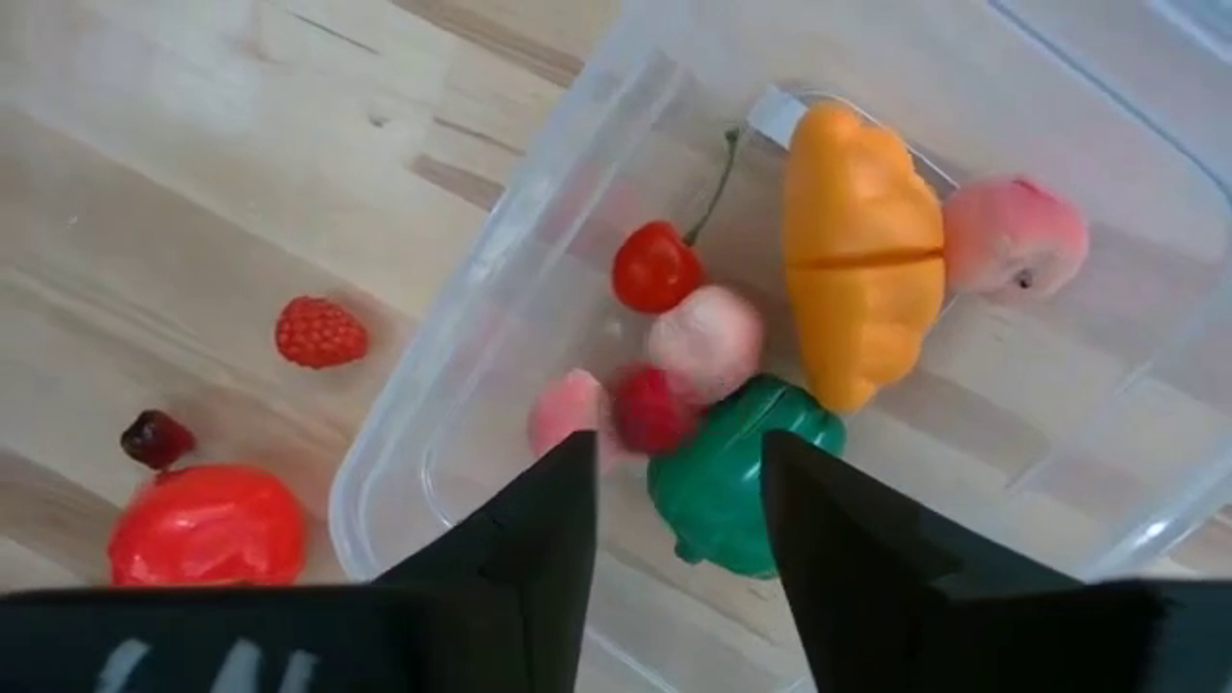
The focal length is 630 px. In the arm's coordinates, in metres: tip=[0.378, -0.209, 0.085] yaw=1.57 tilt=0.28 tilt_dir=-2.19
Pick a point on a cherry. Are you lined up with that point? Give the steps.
Cherry: at (655, 268)
Where the gripper would land: (719, 374)
Error right in the picture ~ -0.018 m
Error up in the picture ~ 0.027 m
Picture right, in the arm's axes = (cos(yaw), sin(yaw)) = (cos(1.57), sin(1.57)) = (0.001, 1.000)
Picture up, in the arm's axes = (-sin(yaw), cos(yaw)) = (-1.000, 0.001)
Move = error right * picture right + error up * picture up = -0.018 * (0.001, 1.000) + 0.027 * (-1.000, 0.001) = (-0.027, -0.018) m
Goal = tip + move = (0.378, -0.209) + (-0.027, -0.018) = (0.351, -0.227) m
Distance to move = sqrt((-0.027)**2 + (-0.018)**2) = 0.032 m
Lined up (within 0.02 m)? 0.032 >= 0.02, so no
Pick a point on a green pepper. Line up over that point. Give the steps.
Green pepper: at (742, 472)
Where the gripper would land: (719, 374)
Error right in the picture ~ 0.007 m
Error up in the picture ~ -0.024 m
Picture right, in the arm's axes = (cos(yaw), sin(yaw)) = (cos(1.57), sin(1.57)) = (0.001, 1.000)
Picture up, in the arm's axes = (-sin(yaw), cos(yaw)) = (-1.000, 0.001)
Move = error right * picture right + error up * picture up = 0.007 * (0.001, 1.000) + (-0.024) * (-1.000, 0.001) = (0.024, 0.007) m
Goal = tip + move = (0.378, -0.209) + (0.024, 0.007) = (0.402, -0.202) m
Distance to move = sqrt(0.024**2 + 0.007**2) = 0.025 m
Lined up before the move (within 0.02 m)? 0.025 >= 0.02, so no
